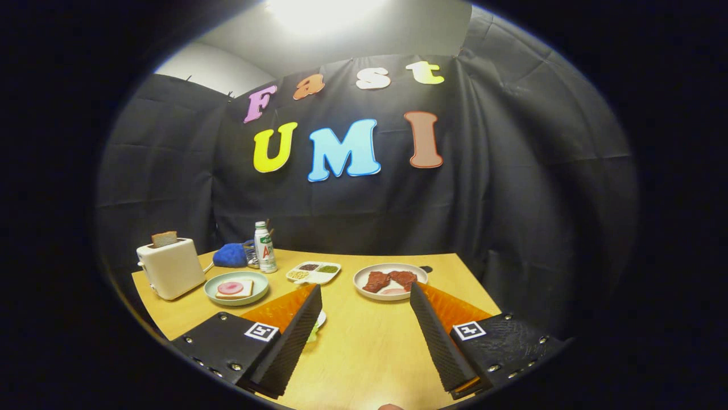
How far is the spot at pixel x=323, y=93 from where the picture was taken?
Roughly 29.3 in.

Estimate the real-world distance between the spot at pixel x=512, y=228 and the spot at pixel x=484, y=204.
Roughly 6.1 in.

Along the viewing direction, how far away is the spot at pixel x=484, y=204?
Roughly 23.8 in.

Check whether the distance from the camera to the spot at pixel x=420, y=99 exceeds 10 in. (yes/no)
Yes.

